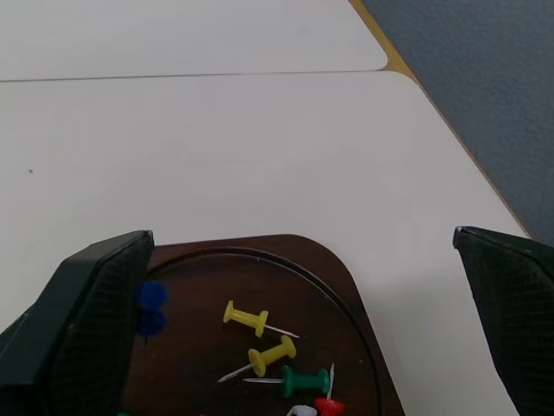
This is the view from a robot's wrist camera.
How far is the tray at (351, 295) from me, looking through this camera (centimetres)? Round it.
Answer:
17
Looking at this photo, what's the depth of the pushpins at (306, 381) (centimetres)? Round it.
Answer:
15
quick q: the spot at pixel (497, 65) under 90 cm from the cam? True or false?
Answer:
True
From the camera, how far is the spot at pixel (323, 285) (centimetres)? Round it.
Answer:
18
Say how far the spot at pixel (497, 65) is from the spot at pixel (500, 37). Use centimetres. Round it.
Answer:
3
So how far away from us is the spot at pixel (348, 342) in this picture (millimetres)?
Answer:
165
